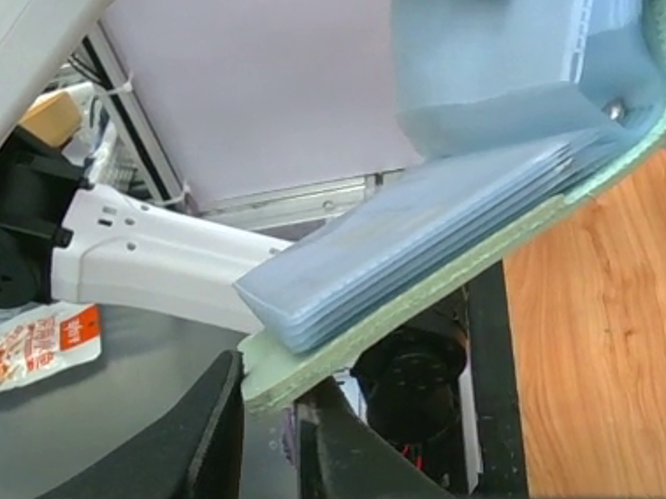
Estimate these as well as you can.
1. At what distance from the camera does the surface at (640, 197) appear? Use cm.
Its depth is about 68.5 centimetres.
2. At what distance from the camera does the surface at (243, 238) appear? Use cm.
Its depth is about 46.7 centimetres.
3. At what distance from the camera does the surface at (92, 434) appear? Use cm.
Its depth is about 64.0 centimetres.
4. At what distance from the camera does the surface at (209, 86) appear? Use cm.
Its depth is about 73.7 centimetres.
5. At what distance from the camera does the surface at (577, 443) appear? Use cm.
Its depth is about 52.9 centimetres.
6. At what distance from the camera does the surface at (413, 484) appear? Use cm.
Its depth is about 8.3 centimetres.
